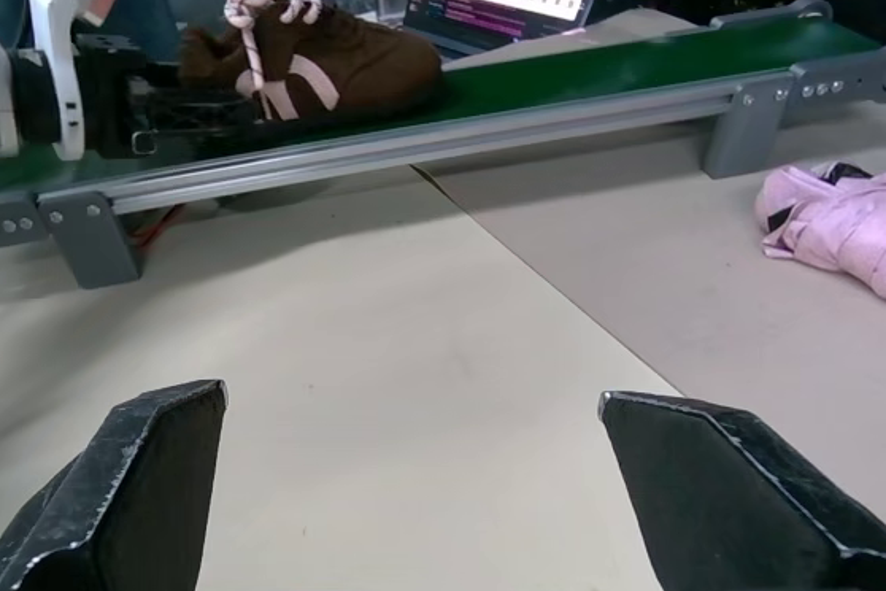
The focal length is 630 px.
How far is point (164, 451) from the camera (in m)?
0.075
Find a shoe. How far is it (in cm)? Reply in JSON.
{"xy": [294, 54], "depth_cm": 38.0}
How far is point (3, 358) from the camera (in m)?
0.405
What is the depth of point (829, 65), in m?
0.383
